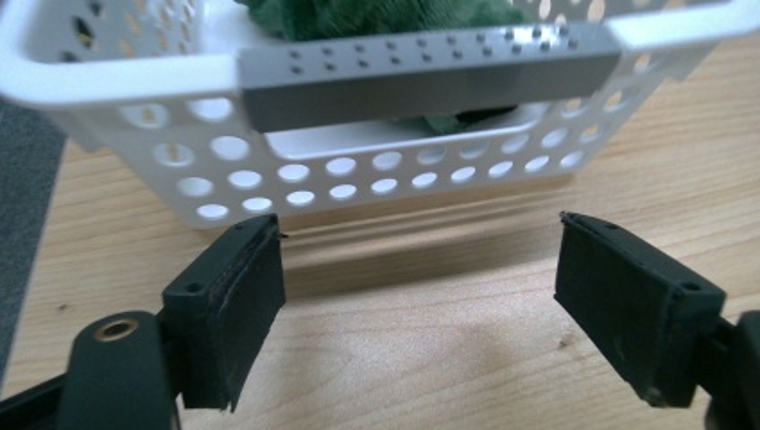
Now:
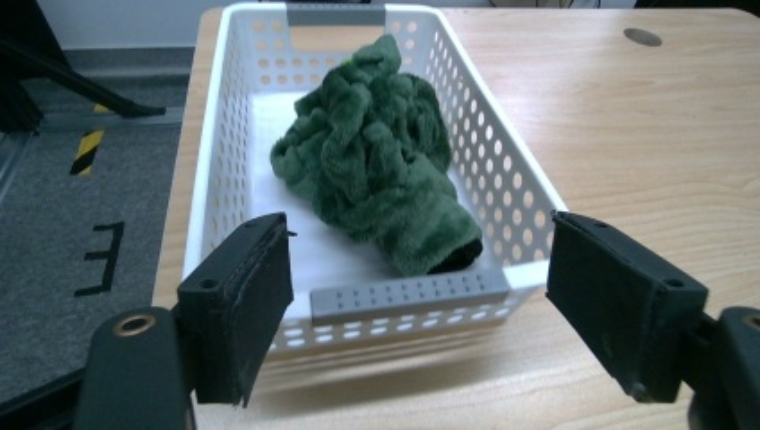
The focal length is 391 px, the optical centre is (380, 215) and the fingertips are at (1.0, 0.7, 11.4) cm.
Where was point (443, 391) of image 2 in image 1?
[485, 272]
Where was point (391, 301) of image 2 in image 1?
[398, 65]
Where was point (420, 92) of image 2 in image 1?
out of view
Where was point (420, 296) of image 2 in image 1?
[454, 57]
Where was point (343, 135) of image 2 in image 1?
out of view
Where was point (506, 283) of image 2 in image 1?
[616, 41]
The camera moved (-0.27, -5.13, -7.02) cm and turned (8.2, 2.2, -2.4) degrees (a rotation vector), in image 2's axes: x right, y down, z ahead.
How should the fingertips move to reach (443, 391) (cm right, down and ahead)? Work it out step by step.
Match in image 1: (485, 272)
Lens distortion: small
Without the rotation = (485, 272) rotated by (-8.2, -2.2, 2.4) degrees = (468, 334)
Shift in y = 334 - 391 = -57 px
Pixels from centre = 334 - 215 = 119 px
Depth = (focal length * move down - pixels from centre * move ahead) / shift = (391 * (-5.13) - 119 * (-7.02)) / (-57) = (-2005.83 - (-835.38)) / (-57) = -1170.45 / (-57) = 20.5 cm
Right of the camera = (x - centre x) * depth / focal length = (443 - 380) * 20.5 / 391 = 3.3 cm
Down from the camera = (y - centre y) * depth / focal length = (391 - 215) * 20.5 / 391 = 9.2 cm
From the fingertips = (right, down, depth) - fingertips = (3.3, 9.2, 20.5) - (1.0, 0.7, 11.4) = (2.3, 8.5, 9.1) cm
Between the fingers? no
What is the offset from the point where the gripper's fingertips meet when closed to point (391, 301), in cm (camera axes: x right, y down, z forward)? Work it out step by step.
Match in image 1: (398, 65)
Lens distortion: small
Without the rotation = (398, 65) rotated by (-8.2, -2.2, 2.4) degrees = (387, 127)
Shift in y = 127 - 301 = -174 px
Pixels from centre = 127 - 215 = -88 px
Depth = (focal length * move down - pixels from centre * move ahead) / shift = (391 * (-5.13) - (-88) * (-7.02)) / (-174) = (-2005.83 - 617.76) / (-174) = -2623.59 / (-174) = 15.1 cm
Right of the camera = (x - centre x) * depth / focal length = (391 - 380) * 15.1 / 391 = 0.4 cm
Down from the camera = (y - centre y) * depth / focal length = (301 - 215) * 15.1 / 391 = 3.3 cm
From the fingertips = (right, down, depth) - fingertips = (0.4, 3.3, 15.1) - (1.0, 0.7, 11.4) = (-0.6, 2.6, 3.7) cm
Between the fingers? no
